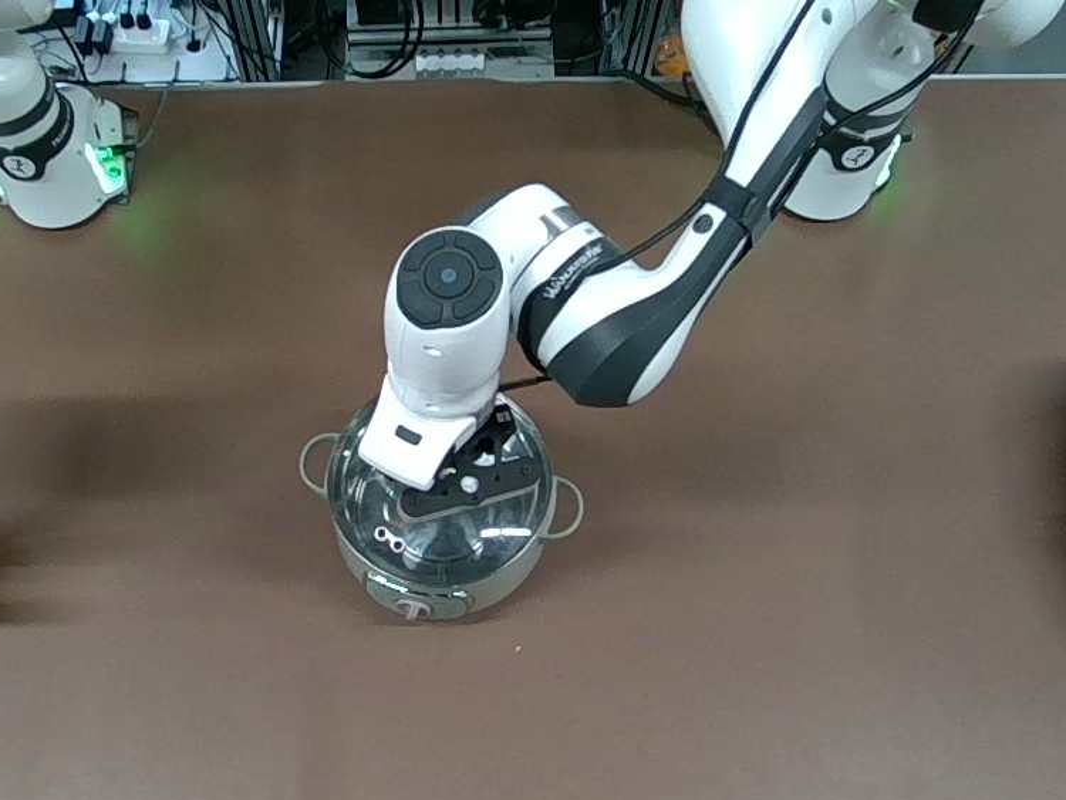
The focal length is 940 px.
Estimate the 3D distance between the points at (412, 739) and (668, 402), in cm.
52.0
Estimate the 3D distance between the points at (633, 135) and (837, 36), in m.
0.735
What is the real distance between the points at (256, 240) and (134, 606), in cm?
52.0
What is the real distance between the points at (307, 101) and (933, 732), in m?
1.147
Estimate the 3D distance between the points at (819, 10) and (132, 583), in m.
0.885
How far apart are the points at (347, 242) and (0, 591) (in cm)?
62.2
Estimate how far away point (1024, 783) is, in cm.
100.8
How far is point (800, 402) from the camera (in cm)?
116.4
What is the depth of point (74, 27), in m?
2.220
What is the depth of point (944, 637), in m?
1.057
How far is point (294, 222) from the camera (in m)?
1.278
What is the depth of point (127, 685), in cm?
106.1
